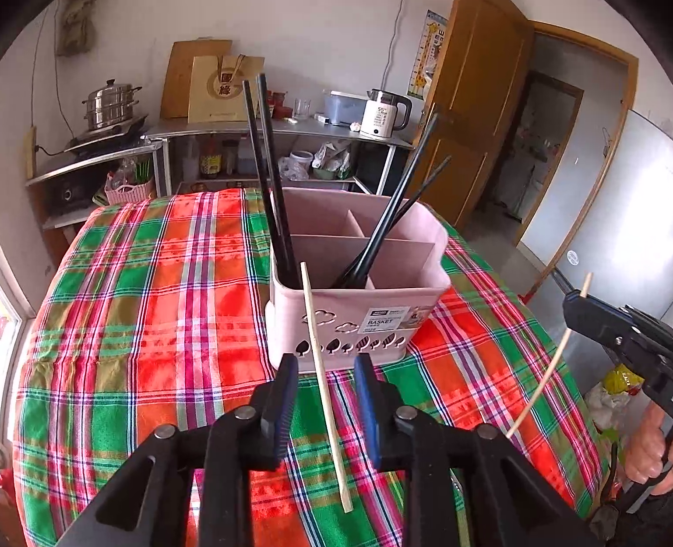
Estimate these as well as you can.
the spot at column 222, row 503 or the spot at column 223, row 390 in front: spot at column 222, row 503
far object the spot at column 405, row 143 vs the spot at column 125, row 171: spot at column 405, row 143
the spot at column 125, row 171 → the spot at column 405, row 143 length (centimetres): 127.7
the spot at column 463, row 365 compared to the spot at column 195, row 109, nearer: spot at column 463, row 365
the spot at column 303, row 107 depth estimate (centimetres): 118.0
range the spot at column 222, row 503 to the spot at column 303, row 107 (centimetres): 146.2
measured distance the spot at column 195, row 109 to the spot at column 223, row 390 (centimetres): 116.8
